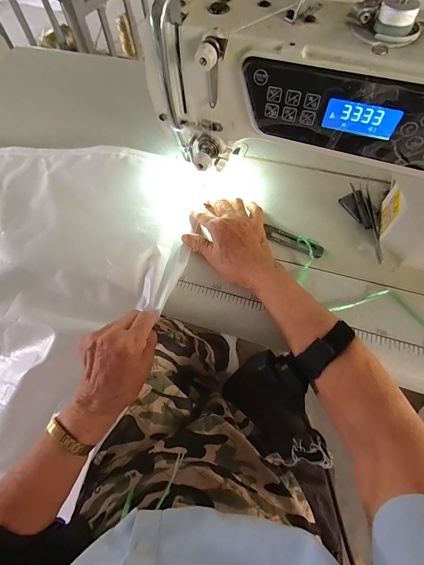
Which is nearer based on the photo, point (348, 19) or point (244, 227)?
point (348, 19)

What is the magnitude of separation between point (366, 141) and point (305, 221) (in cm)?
16.2

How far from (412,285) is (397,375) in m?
0.111

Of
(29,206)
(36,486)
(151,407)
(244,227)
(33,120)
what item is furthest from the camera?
(33,120)

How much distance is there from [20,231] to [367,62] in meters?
0.416

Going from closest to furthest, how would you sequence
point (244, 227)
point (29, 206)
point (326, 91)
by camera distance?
point (326, 91)
point (244, 227)
point (29, 206)

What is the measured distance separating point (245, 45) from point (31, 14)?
2.523 meters

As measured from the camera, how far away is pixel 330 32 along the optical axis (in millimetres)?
221

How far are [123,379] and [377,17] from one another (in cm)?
36.6

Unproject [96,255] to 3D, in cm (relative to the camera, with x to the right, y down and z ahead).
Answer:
(-14.7, -3.4, 36.7)

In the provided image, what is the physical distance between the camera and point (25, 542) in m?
0.259

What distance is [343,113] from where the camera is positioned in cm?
24.1

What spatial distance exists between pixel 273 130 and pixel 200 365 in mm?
452

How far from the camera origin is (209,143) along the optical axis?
0.991 feet

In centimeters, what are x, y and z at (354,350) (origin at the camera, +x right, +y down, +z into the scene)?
(13.6, 6.5, 27.5)

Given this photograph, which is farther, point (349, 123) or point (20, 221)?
point (20, 221)

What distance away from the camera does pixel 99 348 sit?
11.02 inches

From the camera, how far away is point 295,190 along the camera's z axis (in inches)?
16.77

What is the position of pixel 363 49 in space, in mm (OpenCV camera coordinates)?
(112, -172, 213)

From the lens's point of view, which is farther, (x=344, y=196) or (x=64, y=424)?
(x=344, y=196)

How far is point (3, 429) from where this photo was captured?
0.355 m

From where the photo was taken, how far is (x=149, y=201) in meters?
0.402

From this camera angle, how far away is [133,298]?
365 millimetres
